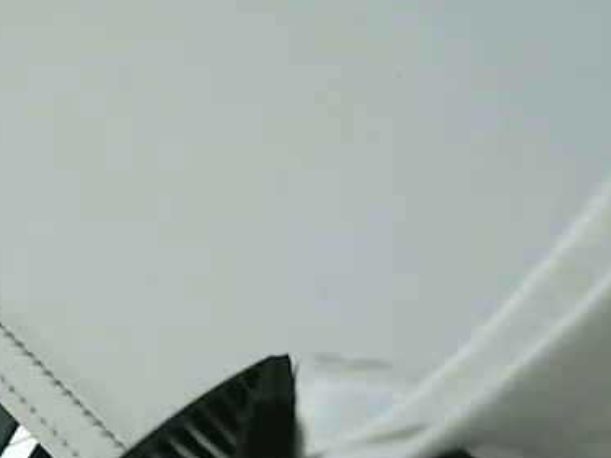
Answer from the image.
Distance of point (x=517, y=178) from the lens? Measure in inches. Answer: approx. 19.6 inches
For this image, is point (x=310, y=72) less than 40 inches away from the camera? Answer: yep
How far is point (x=574, y=131) to point (x=333, y=87)? Measure in inches. Answer: approx. 7.1 inches
Report the point-to-point distance between point (x=474, y=38) and point (x=240, y=308). Measure in inches. Answer: approx. 10.4 inches
What's the z-distance of point (x=333, y=87) from the camera? Measure in inches. Answer: approx. 22.2 inches
